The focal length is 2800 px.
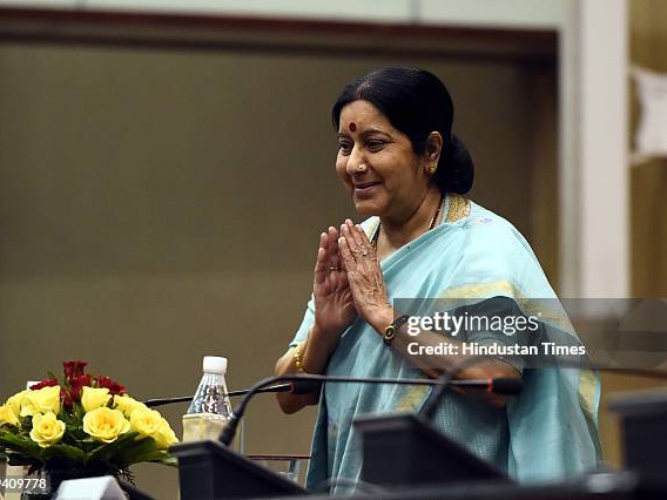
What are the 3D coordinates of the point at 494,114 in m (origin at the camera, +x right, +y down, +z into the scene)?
(0.69, -0.58, 11.99)

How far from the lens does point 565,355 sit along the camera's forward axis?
15.0 ft

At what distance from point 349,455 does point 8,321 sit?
7.12 metres

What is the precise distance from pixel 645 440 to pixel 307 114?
978 cm

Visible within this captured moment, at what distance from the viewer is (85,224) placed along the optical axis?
1174 centimetres

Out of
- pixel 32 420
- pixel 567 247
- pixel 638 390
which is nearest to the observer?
pixel 32 420

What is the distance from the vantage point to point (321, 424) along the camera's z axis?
502 cm

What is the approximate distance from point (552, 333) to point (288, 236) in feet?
24.5

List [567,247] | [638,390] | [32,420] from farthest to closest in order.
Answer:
[567,247], [638,390], [32,420]

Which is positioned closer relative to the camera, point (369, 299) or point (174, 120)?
point (369, 299)

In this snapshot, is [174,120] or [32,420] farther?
[174,120]

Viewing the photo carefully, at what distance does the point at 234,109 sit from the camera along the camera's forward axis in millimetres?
11843

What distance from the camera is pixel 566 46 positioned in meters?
10.5

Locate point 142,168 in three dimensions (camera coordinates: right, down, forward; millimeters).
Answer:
(-797, -341, 11702)

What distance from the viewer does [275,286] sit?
39.2 feet

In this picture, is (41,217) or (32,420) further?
(41,217)

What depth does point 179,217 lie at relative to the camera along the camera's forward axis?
11.8 metres

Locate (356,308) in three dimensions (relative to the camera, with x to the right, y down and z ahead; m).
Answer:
(0.04, 0.10, 4.86)

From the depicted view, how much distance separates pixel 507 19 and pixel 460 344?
631 cm

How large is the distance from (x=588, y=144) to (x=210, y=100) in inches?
92.7

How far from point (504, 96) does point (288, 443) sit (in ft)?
6.03

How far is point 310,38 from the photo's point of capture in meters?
11.3

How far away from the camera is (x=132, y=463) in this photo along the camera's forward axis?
4.33 meters
